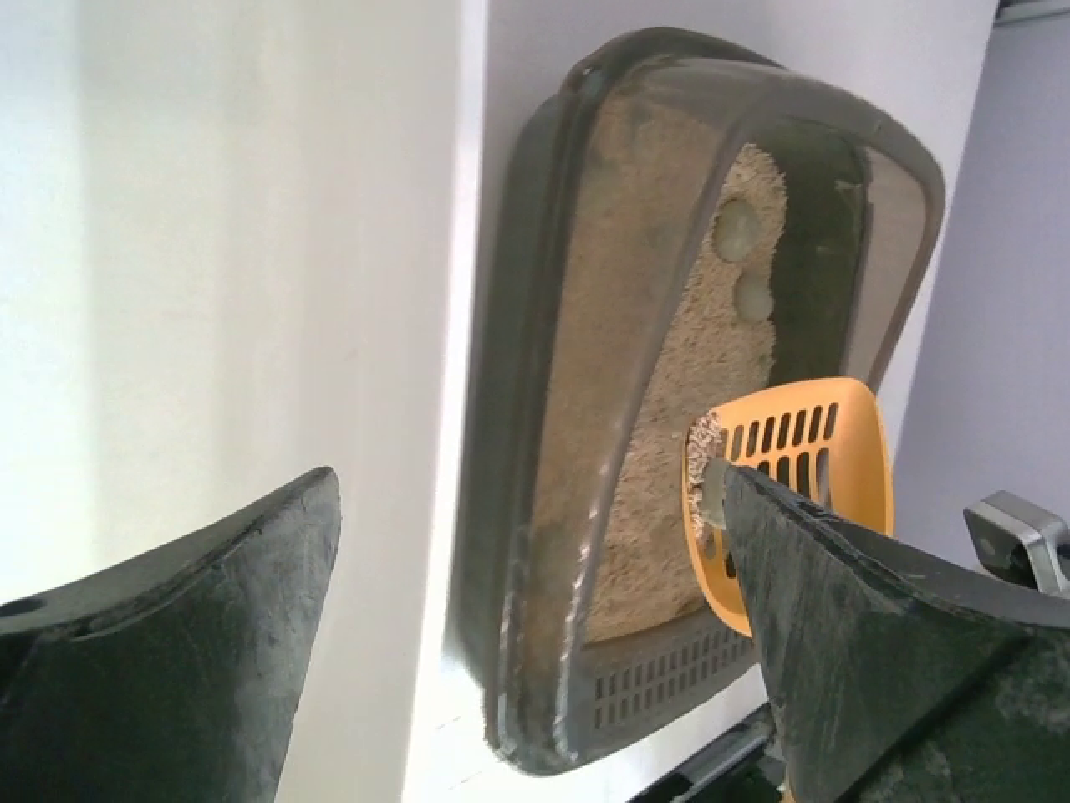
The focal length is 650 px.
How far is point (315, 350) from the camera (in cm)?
24.3
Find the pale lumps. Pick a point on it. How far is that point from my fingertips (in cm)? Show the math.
Where the fingertips would meet: pixel (530, 484), depth ≈ 14.9 cm
Pale lumps: pixel (734, 226), depth ≈ 38.2 cm
Ahead = object depth - fingertip depth = 38.2 - 14.9 = 23.3 cm
Right of the fingertips ≈ 11.7 cm
Down from the fingertips ≈ -12.2 cm
Distance = √(ahead² + right² + down²) = √(23.3² + 11.7² + (-12.2)²) = 28.8 cm
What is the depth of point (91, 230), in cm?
20.0
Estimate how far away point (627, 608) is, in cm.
38.5
